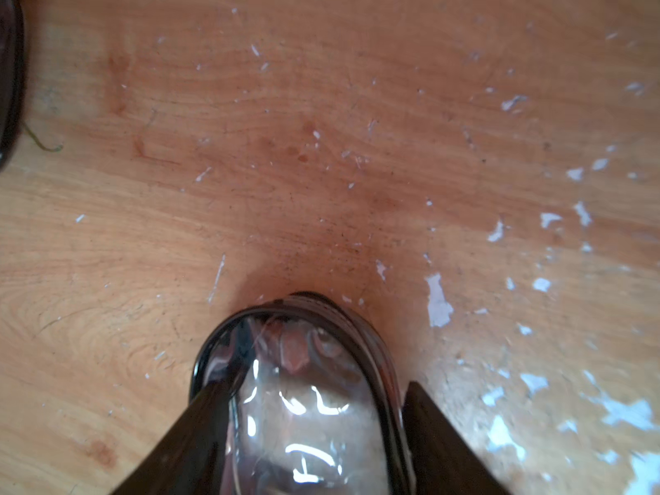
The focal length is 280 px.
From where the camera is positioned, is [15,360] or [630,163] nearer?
[630,163]

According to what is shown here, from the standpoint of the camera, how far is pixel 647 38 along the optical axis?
0.095m

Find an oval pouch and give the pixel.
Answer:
(295,342)

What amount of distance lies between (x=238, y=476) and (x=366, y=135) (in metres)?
0.127

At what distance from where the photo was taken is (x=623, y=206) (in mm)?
100

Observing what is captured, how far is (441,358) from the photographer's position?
0.361ft

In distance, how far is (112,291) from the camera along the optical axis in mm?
124

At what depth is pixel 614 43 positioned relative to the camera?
96 mm

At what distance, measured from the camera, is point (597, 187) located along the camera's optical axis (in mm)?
100

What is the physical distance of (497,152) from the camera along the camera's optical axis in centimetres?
10.3

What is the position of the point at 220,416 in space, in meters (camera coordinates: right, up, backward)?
(-0.029, -0.042, -0.073)

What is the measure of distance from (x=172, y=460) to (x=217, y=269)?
0.239 feet

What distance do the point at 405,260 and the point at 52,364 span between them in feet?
0.565

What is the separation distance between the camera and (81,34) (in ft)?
0.381

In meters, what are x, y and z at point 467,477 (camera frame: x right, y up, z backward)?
(0.024, -0.038, -0.051)

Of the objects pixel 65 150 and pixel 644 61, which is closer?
pixel 644 61

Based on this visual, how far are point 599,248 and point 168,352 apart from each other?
0.174m
